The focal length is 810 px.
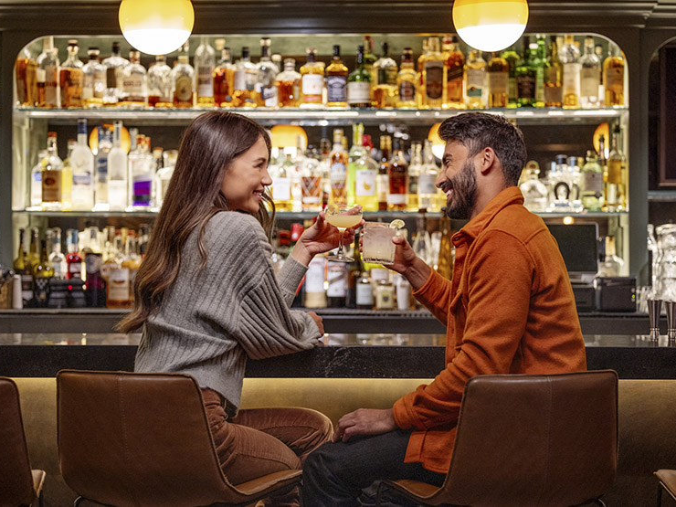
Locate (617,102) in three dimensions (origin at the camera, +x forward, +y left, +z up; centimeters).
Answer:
(373, -128, 69)

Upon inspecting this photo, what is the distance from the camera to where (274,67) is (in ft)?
12.5

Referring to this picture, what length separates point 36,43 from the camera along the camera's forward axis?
3.85 metres

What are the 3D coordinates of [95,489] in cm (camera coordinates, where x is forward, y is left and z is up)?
(151, 45, -44)

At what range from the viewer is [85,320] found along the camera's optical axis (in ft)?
11.8

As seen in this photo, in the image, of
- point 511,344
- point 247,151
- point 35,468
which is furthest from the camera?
point 35,468

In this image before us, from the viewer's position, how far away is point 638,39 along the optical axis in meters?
3.64

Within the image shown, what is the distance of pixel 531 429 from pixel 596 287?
7.74 feet

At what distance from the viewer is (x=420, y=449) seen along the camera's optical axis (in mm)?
1592

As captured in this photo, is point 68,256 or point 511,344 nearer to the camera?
point 511,344

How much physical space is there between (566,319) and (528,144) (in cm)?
261

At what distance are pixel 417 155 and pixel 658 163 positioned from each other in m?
1.11

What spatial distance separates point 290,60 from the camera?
12.2 ft

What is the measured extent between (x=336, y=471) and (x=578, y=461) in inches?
18.9

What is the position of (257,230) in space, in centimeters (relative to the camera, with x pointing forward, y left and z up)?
(167, 17, 5)

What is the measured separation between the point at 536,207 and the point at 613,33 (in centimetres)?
84

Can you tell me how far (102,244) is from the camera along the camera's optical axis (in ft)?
12.9

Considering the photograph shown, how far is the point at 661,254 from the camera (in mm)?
3790

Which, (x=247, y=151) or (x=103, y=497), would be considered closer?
(x=103, y=497)

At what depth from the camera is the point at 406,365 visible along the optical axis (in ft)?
6.38

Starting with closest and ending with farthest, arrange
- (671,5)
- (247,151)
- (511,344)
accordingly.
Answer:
(511,344) < (247,151) < (671,5)

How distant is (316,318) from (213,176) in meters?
0.46

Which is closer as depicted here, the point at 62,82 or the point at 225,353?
the point at 225,353
